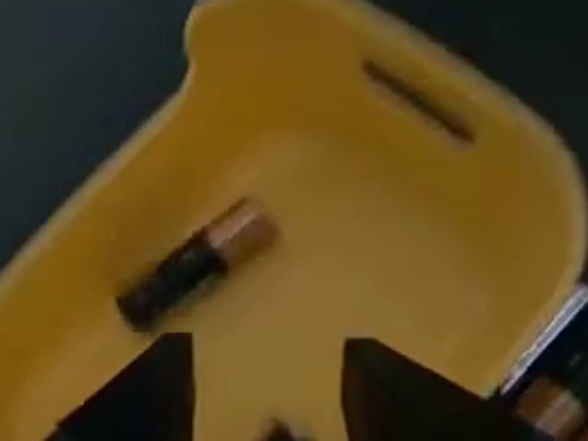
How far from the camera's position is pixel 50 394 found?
0.203 m

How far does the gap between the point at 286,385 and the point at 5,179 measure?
4.74 inches

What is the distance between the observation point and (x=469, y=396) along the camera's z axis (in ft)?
0.282

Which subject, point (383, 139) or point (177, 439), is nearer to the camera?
point (177, 439)

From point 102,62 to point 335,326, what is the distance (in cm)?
12.3

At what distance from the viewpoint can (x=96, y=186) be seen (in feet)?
0.614

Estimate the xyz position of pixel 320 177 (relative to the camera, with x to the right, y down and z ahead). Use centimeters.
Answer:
(0.7, -1.2, 21.3)

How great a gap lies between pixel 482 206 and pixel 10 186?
0.501 feet

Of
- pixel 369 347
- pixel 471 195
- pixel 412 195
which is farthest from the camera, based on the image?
pixel 412 195

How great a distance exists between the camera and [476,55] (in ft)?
0.734

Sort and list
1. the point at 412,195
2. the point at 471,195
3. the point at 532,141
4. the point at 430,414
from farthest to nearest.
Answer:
the point at 412,195 → the point at 471,195 → the point at 532,141 → the point at 430,414

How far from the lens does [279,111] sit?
0.206 meters

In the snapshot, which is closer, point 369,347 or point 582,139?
point 369,347

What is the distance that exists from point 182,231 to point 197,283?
1.8 centimetres

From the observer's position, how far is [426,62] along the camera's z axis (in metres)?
0.158

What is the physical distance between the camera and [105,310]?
20.8 cm

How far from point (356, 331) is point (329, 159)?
49mm

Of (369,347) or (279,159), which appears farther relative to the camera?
(279,159)

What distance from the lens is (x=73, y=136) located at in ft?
0.793

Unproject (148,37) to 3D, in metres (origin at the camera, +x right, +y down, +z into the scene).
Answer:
(-0.051, -0.063, 0.249)

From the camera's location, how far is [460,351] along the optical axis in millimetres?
194

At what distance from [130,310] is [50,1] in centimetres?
13.0

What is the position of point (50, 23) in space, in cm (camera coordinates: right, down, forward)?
(-8.9, -7.2, 25.9)
